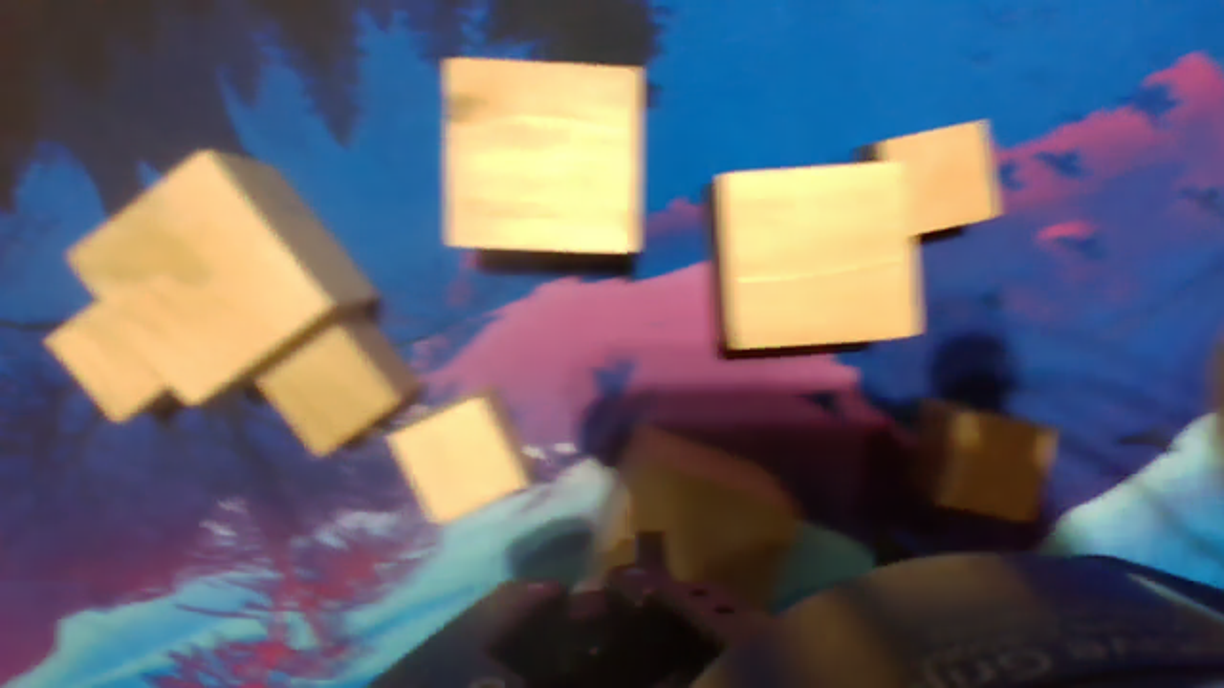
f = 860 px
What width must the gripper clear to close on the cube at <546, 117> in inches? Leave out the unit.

2.0

